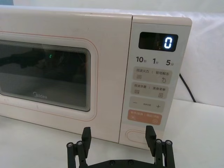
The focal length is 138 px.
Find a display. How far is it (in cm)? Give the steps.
Position in the image: (158, 42)
Edges: (139, 40), (176, 43)
Apparent size = sqrt((176 - 139)^2 + (43 - 40)^2) = 37 px
Physical size: about 5.3 cm
Distance from the camera = focal length * physical size / apparent size = 138 * 5.3 / 37 = 19.8 cm
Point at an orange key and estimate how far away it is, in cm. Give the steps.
Position in the image: (145, 118)
Edges: (127, 114), (161, 120)
Apparent size = sqrt((161 - 127)^2 + (120 - 114)^2) = 35 px
Physical size: about 5.9 cm
Distance from the camera = focal length * physical size / apparent size = 138 * 5.9 / 35 = 23.3 cm
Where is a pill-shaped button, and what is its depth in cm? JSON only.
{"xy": [138, 134], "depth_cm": 26.2}
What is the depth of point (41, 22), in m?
0.23
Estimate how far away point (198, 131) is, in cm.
36.0
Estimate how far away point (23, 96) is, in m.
0.31
